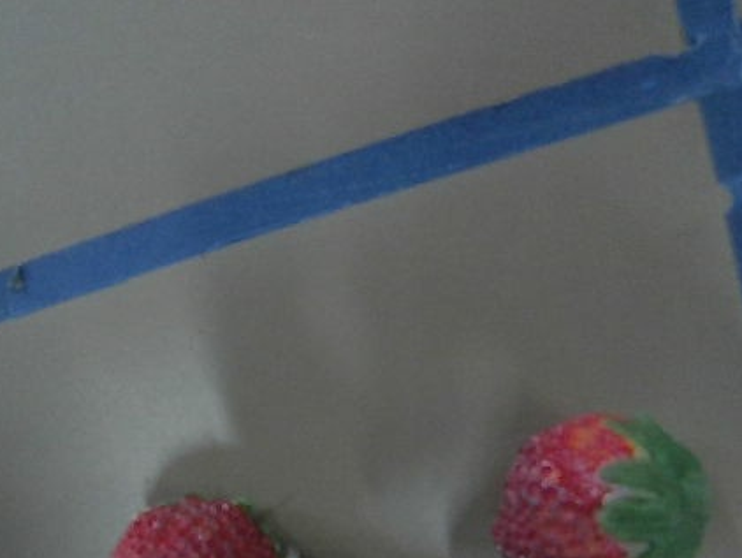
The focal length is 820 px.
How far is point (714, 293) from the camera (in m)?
0.15
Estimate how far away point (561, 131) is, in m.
0.15
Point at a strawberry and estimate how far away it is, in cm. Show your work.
Location: (603, 509)
Edge pixels: (509, 474), (704, 528)
Span in the image = √((704 - 509)² + (528 - 474)²) = 202 px
True span ≈ 3.3 cm
Depth = focal length · true span / span in the image = 820 · 3.3 / 202 = 13.4 cm
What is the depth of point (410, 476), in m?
0.16
